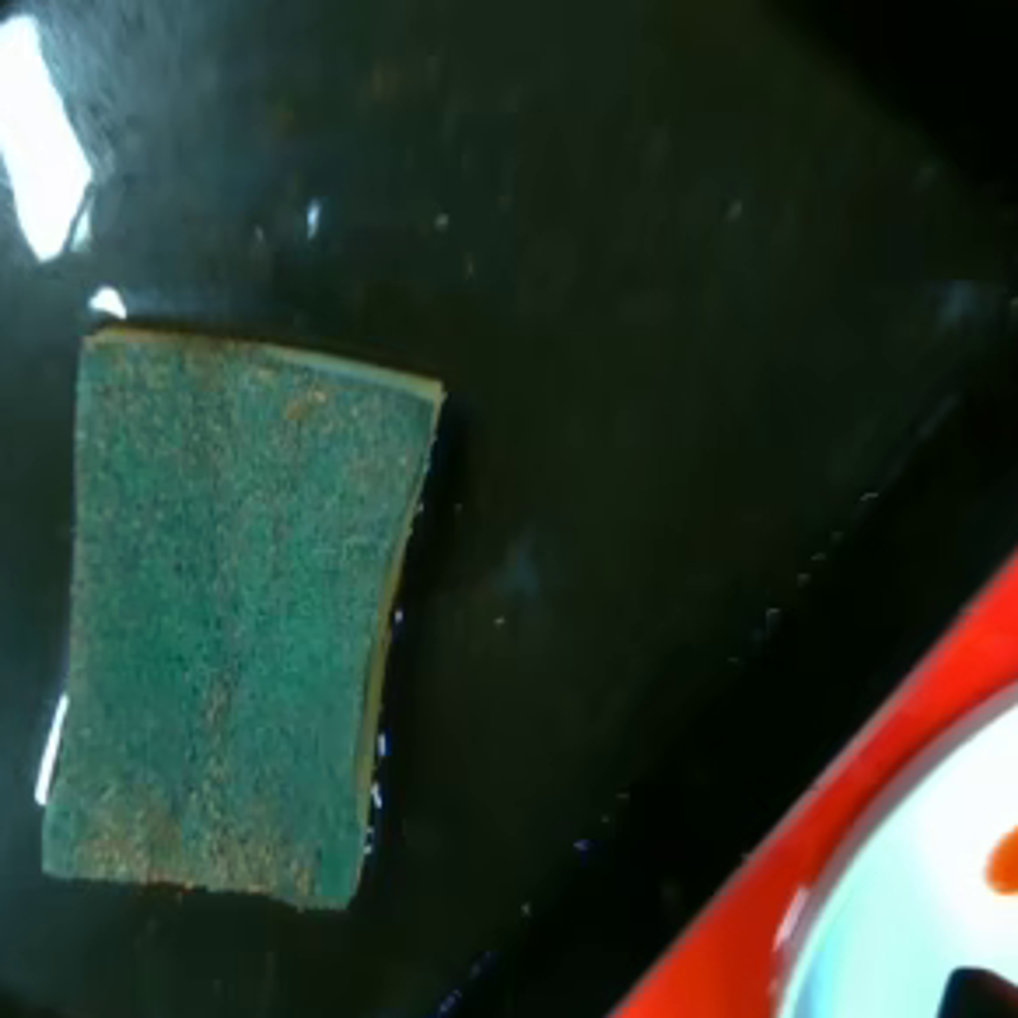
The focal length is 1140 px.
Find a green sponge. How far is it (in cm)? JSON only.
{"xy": [246, 442], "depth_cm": 17.5}
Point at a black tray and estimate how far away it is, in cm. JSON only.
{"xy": [774, 250], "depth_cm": 19.7}
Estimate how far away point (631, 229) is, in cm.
19.5
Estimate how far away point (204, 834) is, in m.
0.20
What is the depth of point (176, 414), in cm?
17.3
